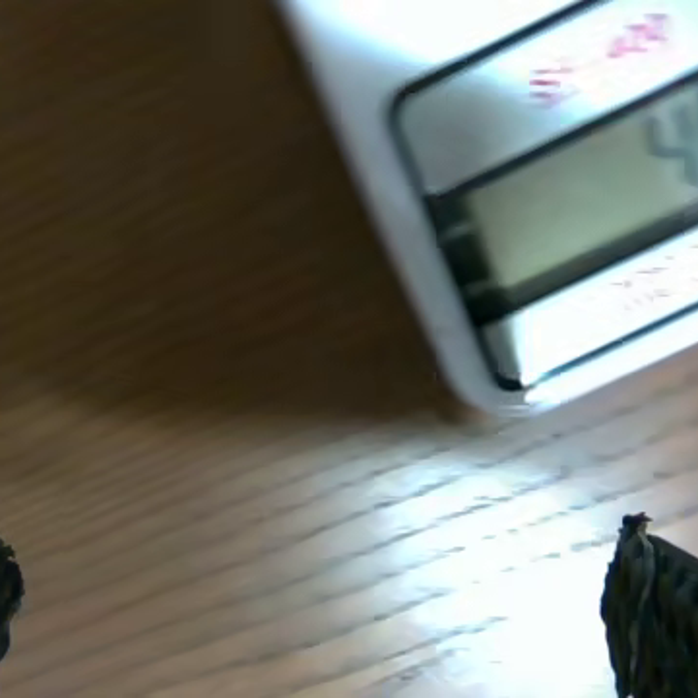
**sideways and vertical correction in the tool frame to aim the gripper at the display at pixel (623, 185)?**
5.2 centimetres to the right / 5.1 centimetres up

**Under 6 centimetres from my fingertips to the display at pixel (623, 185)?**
no

